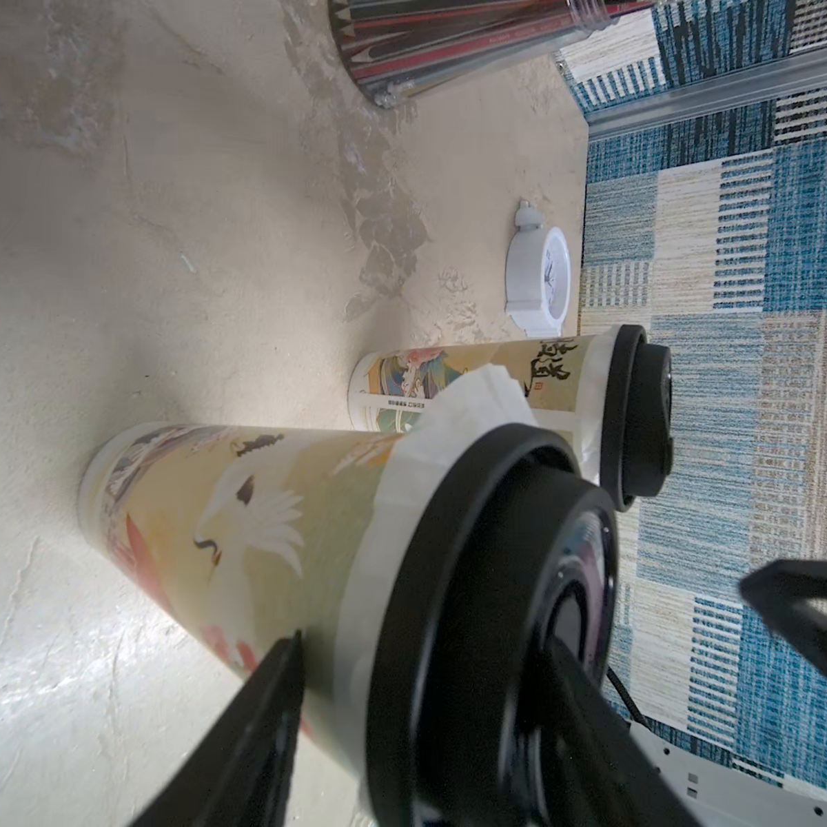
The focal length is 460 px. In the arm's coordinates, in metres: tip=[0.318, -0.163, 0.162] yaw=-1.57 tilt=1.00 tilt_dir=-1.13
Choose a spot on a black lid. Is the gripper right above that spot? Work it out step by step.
Black lid: pixel (632, 446)
Spot straight below the gripper: (98, 510)
Gap right in the picture ~ 0.170 m
Gap up in the picture ~ 0.016 m
Picture right, in the arm's axes = (cos(yaw), sin(yaw)) = (cos(-1.57), sin(-1.57)) = (0.001, -1.000)
Picture up, in the arm's axes = (-sin(yaw), cos(yaw)) = (1.000, 0.001)
Move = gap right * picture right + gap up * picture up = 0.170 * (0.001, -1.000) + 0.016 * (1.000, 0.001) = (0.016, -0.170) m
New position = tip + move = (0.318, -0.163) + (0.016, -0.170) = (0.334, -0.333) m
Distance to move = sqrt(0.016**2 + (-0.170)**2) = 0.171 m
Lined up (within 0.02 m)? 0.171 >= 0.02, so no
